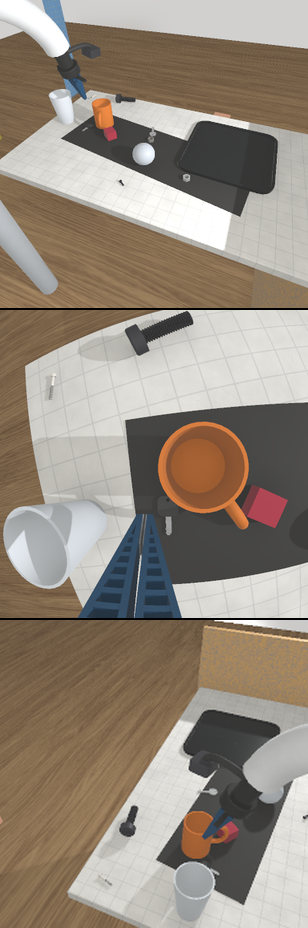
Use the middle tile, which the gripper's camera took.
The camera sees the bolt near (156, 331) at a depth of 222 mm.
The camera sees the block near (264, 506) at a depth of 201 mm.
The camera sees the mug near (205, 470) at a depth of 235 mm.
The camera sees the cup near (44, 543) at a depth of 203 mm.
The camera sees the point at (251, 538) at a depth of 230 mm.
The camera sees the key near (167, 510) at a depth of 242 mm.
